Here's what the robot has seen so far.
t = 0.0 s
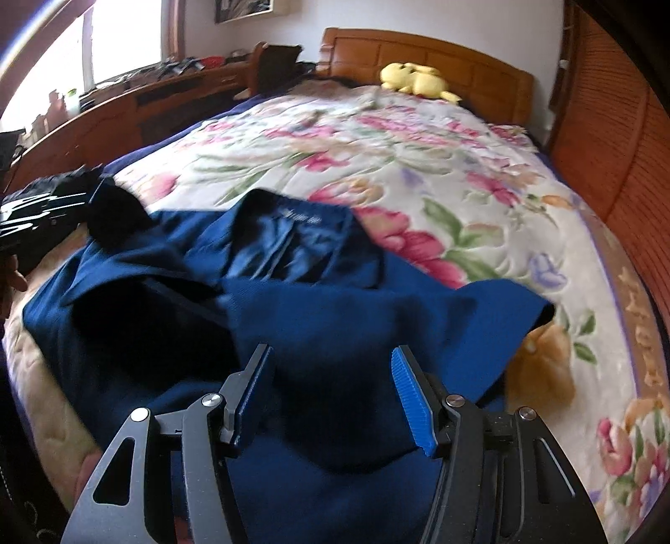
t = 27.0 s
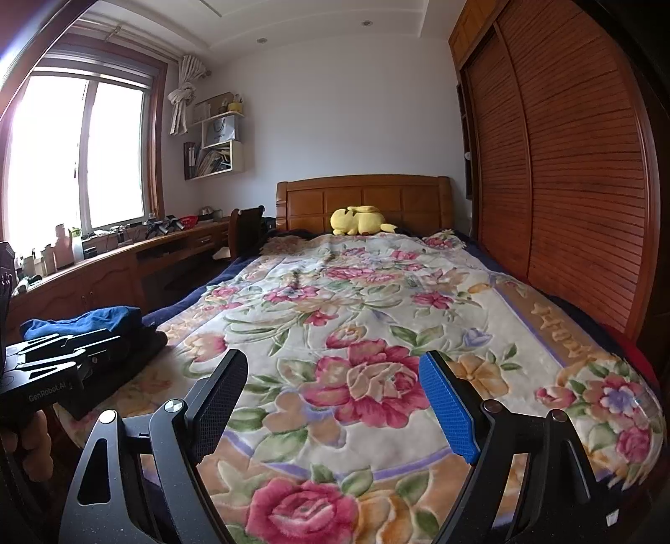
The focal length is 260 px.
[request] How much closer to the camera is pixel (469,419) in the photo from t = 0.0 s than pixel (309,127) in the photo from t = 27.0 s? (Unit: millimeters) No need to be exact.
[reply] 1791 millimetres
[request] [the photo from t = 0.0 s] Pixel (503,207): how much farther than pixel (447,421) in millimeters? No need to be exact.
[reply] roughly 372 millimetres
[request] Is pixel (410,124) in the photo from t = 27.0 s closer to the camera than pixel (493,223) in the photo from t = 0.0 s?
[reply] no
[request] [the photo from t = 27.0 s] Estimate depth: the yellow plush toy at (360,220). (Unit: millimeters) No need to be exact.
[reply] roughly 1734 millimetres
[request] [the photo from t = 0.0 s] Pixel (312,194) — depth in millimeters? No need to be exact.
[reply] roughly 415 millimetres
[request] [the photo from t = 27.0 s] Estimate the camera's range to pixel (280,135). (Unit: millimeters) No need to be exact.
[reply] roughly 1902 millimetres
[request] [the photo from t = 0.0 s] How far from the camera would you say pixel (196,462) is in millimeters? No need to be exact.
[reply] roughly 48 millimetres
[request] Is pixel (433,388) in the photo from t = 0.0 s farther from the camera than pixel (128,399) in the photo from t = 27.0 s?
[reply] no
